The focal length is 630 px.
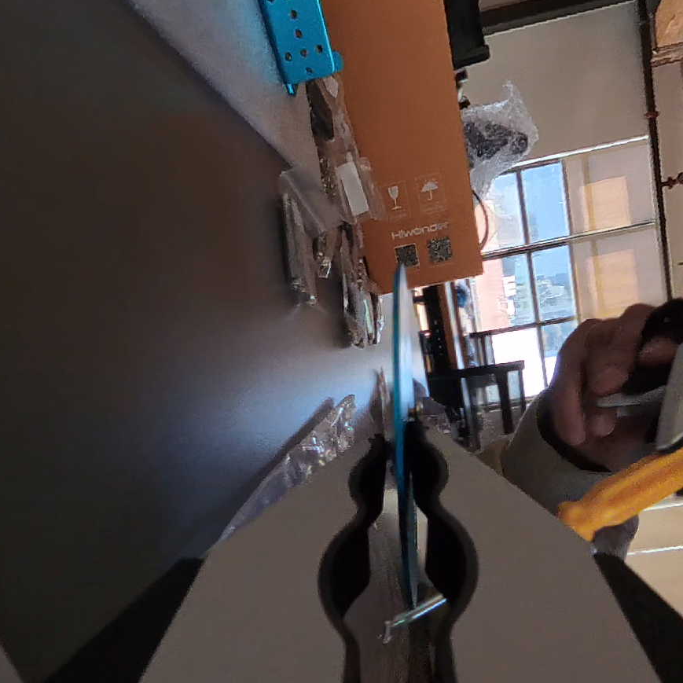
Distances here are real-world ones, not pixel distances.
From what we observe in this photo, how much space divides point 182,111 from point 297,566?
0.515 feet

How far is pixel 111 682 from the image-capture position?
0.232 feet

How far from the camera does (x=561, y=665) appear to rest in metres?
0.07

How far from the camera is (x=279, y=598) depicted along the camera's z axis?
0.271ft

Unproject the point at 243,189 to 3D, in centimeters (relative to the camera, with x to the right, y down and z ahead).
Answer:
(-3.3, -5.0, 24.9)

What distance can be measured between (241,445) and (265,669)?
122 millimetres

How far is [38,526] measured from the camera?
0.338 feet

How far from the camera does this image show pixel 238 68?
0.867 ft

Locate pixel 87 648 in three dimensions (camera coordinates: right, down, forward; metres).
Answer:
(-0.032, 0.038, 0.076)

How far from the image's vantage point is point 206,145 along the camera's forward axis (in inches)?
8.71

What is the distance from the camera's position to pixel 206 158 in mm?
219

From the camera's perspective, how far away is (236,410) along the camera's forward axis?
7.62 inches

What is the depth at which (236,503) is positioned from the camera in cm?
17.7

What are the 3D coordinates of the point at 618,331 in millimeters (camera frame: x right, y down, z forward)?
(140, -4, 316)
